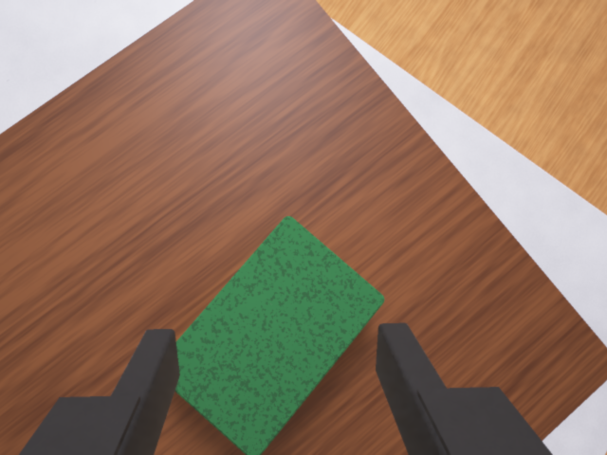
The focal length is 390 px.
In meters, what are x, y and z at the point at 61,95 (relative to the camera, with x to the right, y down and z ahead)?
(-0.149, -0.081, 0.229)

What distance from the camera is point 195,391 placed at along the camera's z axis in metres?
0.189

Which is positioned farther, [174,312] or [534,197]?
[534,197]

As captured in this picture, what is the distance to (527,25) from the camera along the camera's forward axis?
1087mm

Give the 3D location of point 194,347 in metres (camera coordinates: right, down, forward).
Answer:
(-0.054, 0.060, 0.192)

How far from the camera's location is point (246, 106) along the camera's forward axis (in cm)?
24.3

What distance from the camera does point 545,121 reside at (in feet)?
3.485

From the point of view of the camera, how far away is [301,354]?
198 millimetres

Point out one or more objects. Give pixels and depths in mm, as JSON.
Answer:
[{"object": "sponge", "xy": [272, 336], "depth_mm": 197}]

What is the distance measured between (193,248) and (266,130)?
0.085 metres

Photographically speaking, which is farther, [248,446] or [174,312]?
[174,312]

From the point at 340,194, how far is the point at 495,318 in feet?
0.392

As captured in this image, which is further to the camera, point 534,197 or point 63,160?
point 534,197

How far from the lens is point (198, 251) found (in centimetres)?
23.0

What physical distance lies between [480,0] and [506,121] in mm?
334

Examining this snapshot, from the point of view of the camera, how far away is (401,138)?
0.253 meters

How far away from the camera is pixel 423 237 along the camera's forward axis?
24.8cm

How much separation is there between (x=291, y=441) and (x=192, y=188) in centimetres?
15.8
